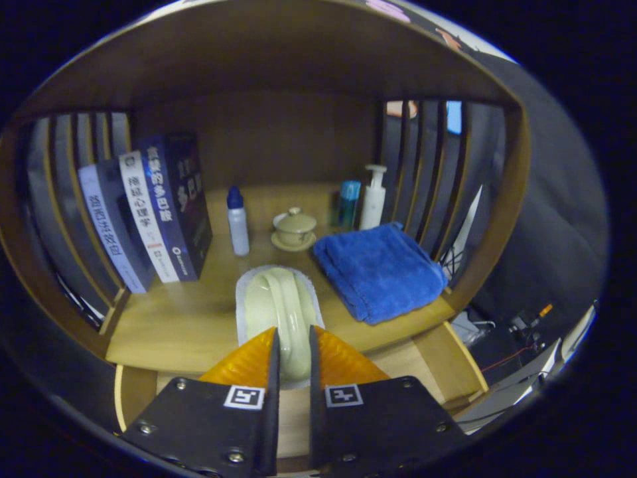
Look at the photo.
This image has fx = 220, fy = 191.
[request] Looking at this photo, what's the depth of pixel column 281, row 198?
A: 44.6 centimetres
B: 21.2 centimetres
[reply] A
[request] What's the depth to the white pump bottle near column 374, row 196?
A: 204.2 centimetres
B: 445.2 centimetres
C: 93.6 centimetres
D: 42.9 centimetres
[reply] D
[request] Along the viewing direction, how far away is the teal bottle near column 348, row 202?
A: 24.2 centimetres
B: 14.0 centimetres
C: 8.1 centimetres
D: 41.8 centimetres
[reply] D
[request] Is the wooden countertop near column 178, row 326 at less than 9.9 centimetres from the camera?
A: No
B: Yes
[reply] A
